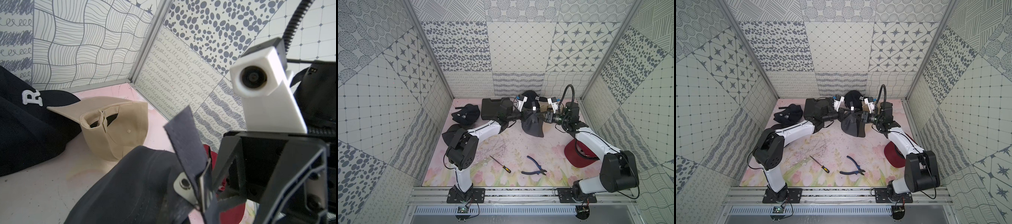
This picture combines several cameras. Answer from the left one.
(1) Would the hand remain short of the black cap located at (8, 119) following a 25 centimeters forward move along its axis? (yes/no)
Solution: No
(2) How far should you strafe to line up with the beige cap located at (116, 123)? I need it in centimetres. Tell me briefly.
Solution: I'd say 15.4 centimeters left.
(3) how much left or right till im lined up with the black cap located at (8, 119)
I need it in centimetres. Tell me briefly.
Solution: From here, 25.3 centimeters left.
